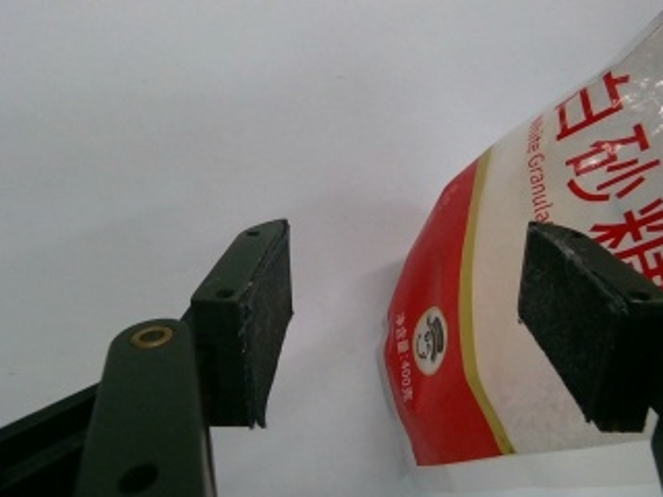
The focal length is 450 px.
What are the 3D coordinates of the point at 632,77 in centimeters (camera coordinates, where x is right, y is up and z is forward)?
(8.1, 4.6, 11.5)

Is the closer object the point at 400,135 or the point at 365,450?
the point at 365,450

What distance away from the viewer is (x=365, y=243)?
0.21 meters

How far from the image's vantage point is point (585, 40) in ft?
1.22

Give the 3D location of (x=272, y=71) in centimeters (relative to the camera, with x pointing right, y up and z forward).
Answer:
(-3.0, 9.1, 23.2)

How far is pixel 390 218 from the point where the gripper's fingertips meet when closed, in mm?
108

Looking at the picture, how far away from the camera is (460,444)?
0.13 meters

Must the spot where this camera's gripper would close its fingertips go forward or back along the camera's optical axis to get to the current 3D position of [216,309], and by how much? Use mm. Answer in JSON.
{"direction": "back", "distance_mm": 37}

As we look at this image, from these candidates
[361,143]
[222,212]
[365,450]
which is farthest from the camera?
[361,143]

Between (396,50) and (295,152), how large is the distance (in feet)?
0.37

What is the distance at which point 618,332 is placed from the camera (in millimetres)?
66

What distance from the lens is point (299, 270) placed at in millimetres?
189

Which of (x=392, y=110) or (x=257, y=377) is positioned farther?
(x=392, y=110)

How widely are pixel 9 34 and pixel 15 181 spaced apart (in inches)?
2.79

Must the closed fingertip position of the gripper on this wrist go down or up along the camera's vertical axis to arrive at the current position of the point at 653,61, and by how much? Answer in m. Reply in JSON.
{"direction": "up", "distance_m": 0.052}

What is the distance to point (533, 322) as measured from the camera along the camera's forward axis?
94mm

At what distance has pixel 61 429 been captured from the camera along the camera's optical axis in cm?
6.7

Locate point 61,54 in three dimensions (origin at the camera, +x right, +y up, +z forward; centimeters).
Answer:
(-11.3, 8.1, 19.6)

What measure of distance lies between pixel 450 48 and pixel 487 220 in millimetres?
205

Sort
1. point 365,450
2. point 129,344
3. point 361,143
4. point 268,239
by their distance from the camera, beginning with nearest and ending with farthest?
point 129,344 → point 268,239 → point 365,450 → point 361,143

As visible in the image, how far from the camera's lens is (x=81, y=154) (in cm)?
18.0

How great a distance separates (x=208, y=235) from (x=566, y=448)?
0.465 ft

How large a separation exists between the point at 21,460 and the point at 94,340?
97mm

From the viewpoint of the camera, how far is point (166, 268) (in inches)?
6.75

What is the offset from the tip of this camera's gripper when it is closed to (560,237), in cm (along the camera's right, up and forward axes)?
(2.9, 0.4, -2.3)

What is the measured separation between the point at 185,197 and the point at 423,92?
0.16 m

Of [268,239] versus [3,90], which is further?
[3,90]
